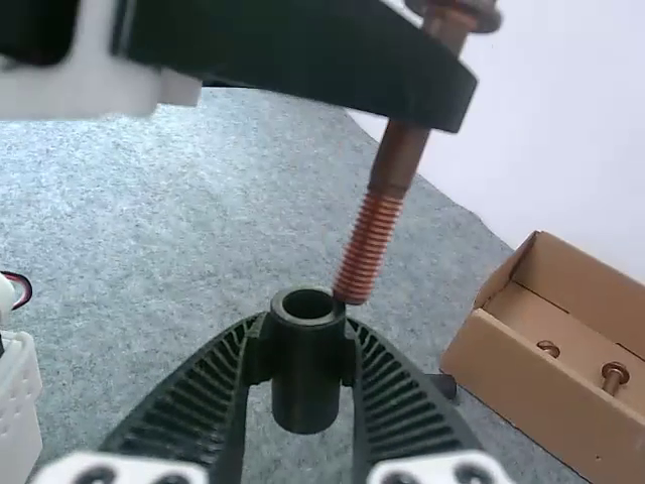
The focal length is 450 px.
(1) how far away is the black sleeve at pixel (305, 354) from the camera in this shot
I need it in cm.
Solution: 11.5 centimetres.
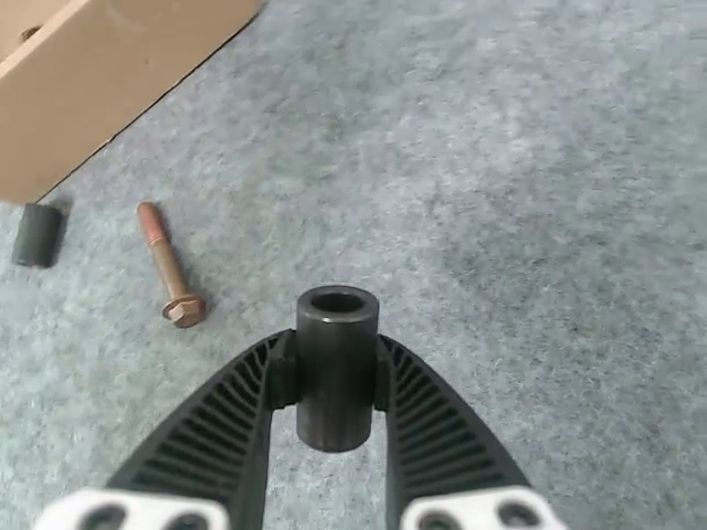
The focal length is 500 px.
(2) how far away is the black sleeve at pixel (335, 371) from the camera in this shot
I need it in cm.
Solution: 10.4 centimetres.
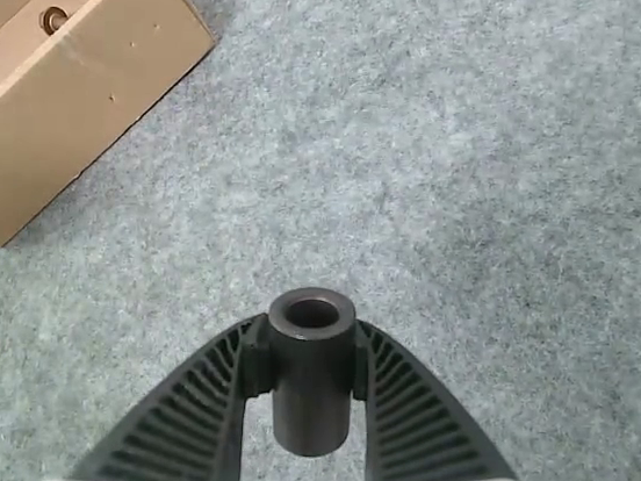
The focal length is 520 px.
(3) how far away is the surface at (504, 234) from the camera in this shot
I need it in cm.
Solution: 22.4 centimetres.
